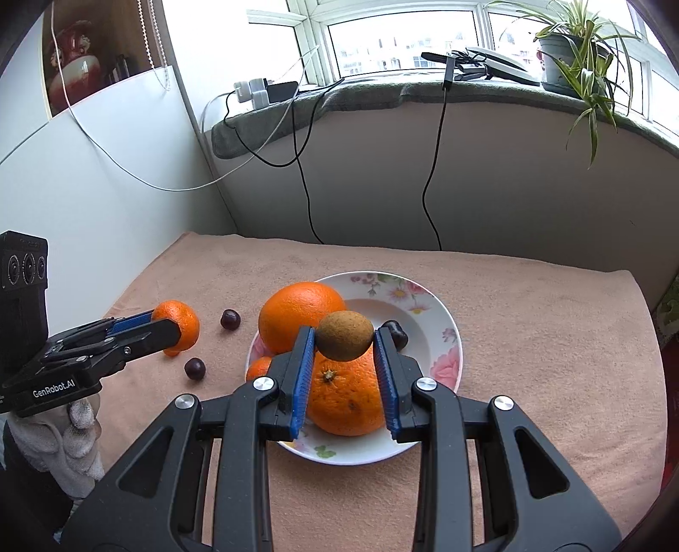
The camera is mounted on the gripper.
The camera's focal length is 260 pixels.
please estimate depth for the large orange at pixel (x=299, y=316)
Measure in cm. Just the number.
18.7
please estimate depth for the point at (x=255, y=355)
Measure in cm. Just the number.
21.7
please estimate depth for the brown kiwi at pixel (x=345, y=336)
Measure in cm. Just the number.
11.2
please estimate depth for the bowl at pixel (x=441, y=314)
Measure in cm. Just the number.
20.5
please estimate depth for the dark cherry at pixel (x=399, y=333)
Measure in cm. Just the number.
20.7
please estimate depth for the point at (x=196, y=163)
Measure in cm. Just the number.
51.3
